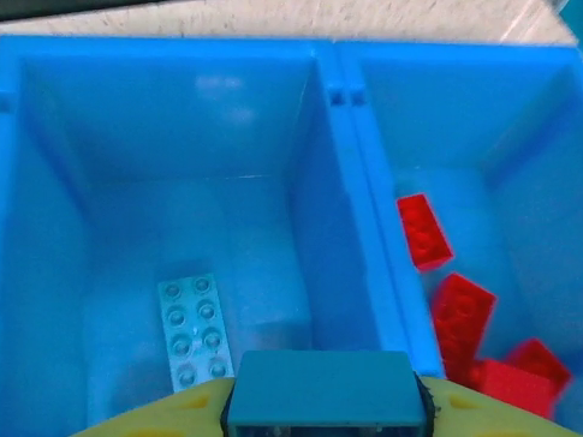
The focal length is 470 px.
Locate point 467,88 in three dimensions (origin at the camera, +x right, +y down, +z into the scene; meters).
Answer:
(0.102, -0.076, 0.269)

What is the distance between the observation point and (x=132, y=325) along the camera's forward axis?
0.266 meters

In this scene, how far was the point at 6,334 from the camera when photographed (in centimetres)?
16.5

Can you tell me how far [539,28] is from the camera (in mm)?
448

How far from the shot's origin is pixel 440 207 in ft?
1.093

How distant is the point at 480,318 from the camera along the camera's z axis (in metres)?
0.274

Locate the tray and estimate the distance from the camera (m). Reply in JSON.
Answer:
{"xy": [9, 187], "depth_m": 0.182}

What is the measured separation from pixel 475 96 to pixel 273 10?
205 millimetres

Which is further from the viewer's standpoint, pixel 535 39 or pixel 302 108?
pixel 535 39

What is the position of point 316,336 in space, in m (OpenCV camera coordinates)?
(0.015, 0.068, 0.267)

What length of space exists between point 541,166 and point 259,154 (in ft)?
0.592

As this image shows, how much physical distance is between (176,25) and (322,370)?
35.7 centimetres

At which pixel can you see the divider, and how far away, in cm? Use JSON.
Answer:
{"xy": [351, 211], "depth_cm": 19.8}

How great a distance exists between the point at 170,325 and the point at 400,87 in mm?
181

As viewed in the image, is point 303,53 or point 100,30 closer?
point 303,53

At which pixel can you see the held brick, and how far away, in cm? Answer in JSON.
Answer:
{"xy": [327, 394], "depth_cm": 7.8}

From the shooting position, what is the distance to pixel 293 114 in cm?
26.4

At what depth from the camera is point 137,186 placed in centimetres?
30.4

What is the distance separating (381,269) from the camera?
0.611 ft

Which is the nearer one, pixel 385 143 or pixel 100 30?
pixel 385 143
